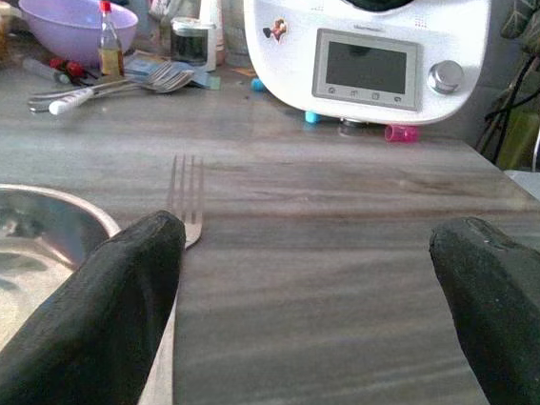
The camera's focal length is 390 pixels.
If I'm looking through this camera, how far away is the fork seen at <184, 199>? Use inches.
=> ~10.6 in
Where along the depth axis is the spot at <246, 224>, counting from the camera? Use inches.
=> ~10.0 in
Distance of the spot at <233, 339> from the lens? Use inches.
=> ~6.8 in
